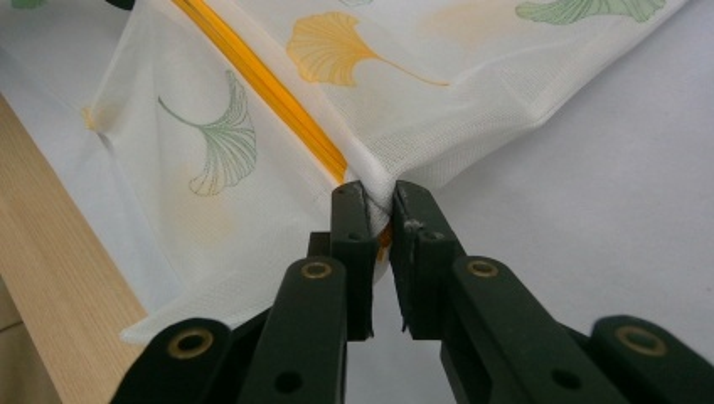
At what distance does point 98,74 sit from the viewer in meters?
0.240

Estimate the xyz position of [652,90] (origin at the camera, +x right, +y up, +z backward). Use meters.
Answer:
(0.122, 0.047, -0.149)

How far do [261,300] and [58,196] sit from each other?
0.170m

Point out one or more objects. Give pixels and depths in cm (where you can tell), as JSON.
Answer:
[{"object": "mesh bag", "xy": [421, 91]}, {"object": "zipper", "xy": [270, 88], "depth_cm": 14.3}, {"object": "bare white sheet", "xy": [605, 217], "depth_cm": 13.8}]

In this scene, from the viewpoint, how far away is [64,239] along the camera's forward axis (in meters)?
0.214

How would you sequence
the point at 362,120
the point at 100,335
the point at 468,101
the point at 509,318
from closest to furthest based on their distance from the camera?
the point at 509,318
the point at 362,120
the point at 468,101
the point at 100,335

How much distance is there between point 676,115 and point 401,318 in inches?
5.34

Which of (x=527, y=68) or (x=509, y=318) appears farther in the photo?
(x=527, y=68)

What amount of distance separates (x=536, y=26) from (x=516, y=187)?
81 mm

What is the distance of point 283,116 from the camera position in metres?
0.145

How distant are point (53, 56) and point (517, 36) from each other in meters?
0.309

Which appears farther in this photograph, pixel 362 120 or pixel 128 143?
pixel 128 143

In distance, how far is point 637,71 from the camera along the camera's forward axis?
0.504 feet

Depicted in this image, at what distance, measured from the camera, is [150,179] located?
198 mm

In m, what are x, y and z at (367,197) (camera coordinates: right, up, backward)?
(0.004, 0.001, -0.106)

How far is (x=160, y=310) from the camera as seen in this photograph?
174 millimetres

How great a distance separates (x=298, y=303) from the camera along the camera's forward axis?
0.064m

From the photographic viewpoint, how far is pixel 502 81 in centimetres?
15.6
